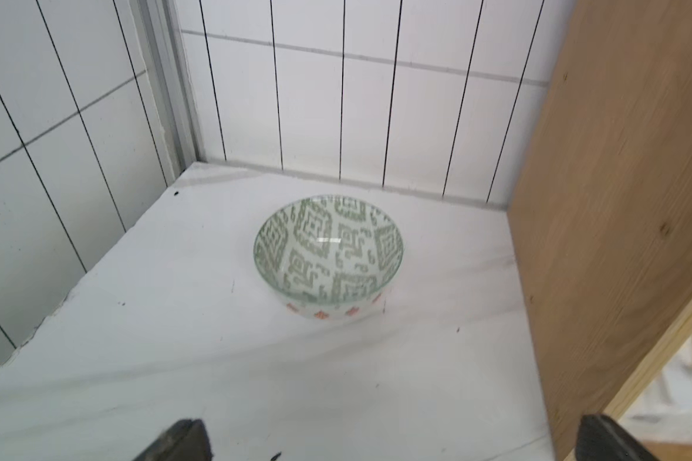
### How far should I advance the hand so its fingertips are level with the patterned bowl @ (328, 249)? Tell me briefly.
24 centimetres more.

### How far across, left or right, is the patterned bowl from the jaws? Tell me briefly.
5 centimetres to the left, more or less.

